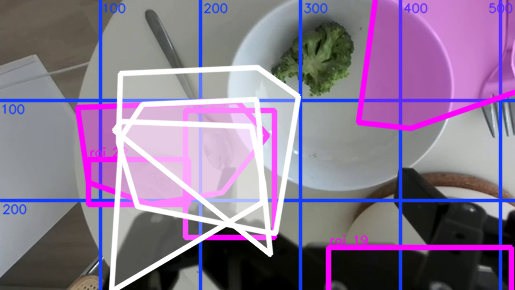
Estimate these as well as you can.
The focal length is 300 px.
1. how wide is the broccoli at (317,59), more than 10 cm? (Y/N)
N.
